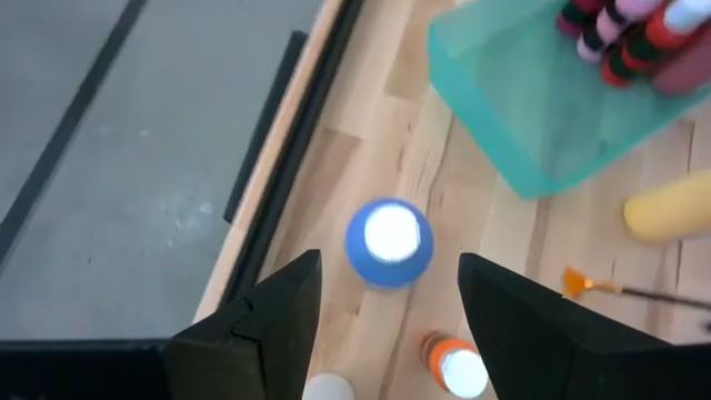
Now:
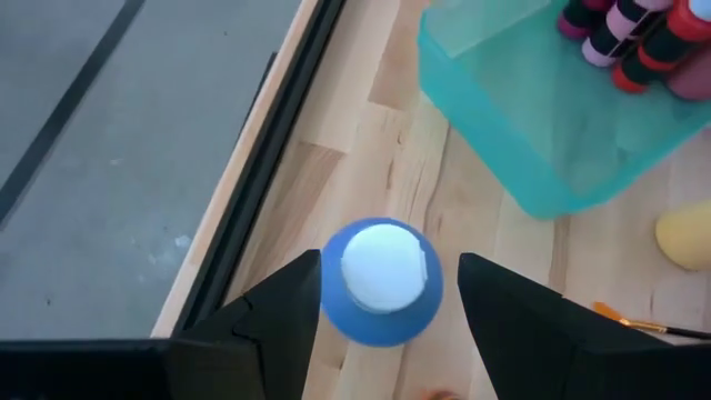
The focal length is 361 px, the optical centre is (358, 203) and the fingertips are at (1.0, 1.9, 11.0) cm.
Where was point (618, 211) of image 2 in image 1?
[593, 192]
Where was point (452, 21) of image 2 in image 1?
[459, 24]
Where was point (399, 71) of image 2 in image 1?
[410, 66]
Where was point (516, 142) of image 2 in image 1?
[505, 136]
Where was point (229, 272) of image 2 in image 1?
[268, 238]
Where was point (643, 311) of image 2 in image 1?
[605, 274]
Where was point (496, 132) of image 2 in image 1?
[490, 126]
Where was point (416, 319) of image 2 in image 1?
[413, 269]
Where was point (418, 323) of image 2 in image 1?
[414, 273]
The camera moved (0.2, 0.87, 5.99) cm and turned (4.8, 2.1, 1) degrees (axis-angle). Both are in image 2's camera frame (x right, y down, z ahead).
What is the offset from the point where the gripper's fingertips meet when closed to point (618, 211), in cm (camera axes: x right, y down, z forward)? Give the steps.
Match in image 1: (593, 192)
Lens distortion: small
Without the rotation = (593, 192) rotated by (-4.8, -2.1, -1) degrees = (575, 218)
Shift in x = 575 - 618 = -43 px
Pixels from centre = 575 - 358 = 217 px
Depth = (focal length × move right - pixels from centre × move ahead) / shift = (361 × 0.2 - 217 × 5.99) / (-43) = (72.2 - 1299.83) / (-43) = -1227.63 / (-43) = 28.5 cm
Right of the camera ≈ 20.7 cm
Down from the camera ≈ 0.6 cm
Offset = (right, down, depth) - fingertips = (20.7, 0.6, 28.5) - (1.0, 1.9, 11.0) = (19.7, -1.3, 17.5) cm
Would the fingertips close on that exact spot? no
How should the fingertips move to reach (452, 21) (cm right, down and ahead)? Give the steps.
Match in image 1: (459, 24)
Lens distortion: small
Without the rotation = (459, 24) rotated by (-4.8, -2.1, -1) degrees = (439, 60)
Shift in y = 60 - 21 = 39 px
Pixels from centre = 60 - 203 = -143 px
Depth = (focal length × move down - pixels from centre × move ahead) / shift = (361 × 0.87 - (-143) × 5.99) / 39 = (314.07 - (-856.57)) / 39 = 1170.64 / 39 = 30.0 cm
Right of the camera ≈ 7.9 cm
Down from the camera ≈ -15.3 cm
Offset = (right, down, depth) - fingertips = (7.9, -15.3, 30.0) - (1.0, 1.9, 11.0) = (6.9, -17.2, 19.0) cm
Would the fingertips close on that exact spot? no
